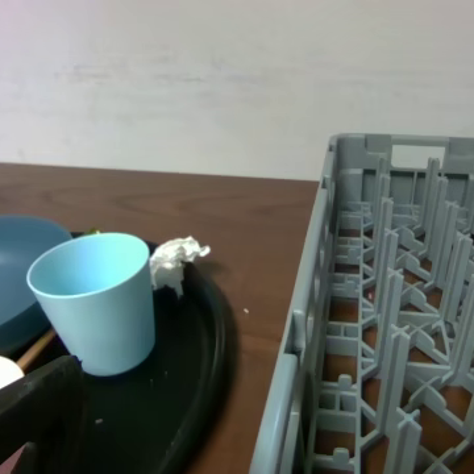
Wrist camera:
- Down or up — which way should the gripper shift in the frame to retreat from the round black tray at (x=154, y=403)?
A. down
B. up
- B
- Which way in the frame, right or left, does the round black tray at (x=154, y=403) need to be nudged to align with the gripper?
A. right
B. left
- A
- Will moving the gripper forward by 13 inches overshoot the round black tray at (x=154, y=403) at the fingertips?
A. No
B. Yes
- B
